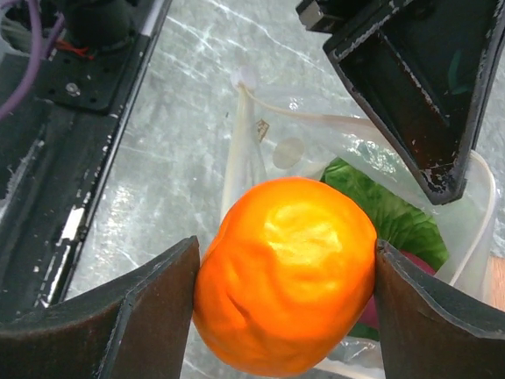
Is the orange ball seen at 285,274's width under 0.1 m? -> Yes.
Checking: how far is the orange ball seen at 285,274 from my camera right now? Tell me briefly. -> In camera coordinates, the orange ball seen at 285,274 has a depth of 12.0 cm.
